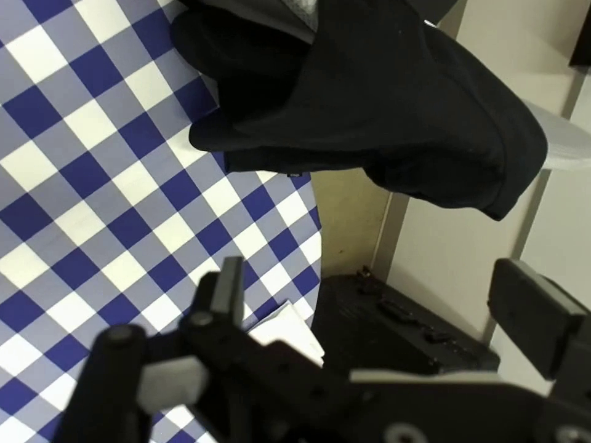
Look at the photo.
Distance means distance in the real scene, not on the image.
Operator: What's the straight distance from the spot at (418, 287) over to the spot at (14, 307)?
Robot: 65.6 inches
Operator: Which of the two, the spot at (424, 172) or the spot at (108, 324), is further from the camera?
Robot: the spot at (108, 324)
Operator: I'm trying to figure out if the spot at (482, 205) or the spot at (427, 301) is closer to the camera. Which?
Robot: the spot at (482, 205)
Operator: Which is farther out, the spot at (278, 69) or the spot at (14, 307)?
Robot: the spot at (14, 307)
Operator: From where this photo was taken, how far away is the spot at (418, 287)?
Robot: 77.1 inches
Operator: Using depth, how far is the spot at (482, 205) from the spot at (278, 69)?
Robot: 7.9 inches
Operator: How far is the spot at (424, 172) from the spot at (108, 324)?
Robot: 19.3 inches
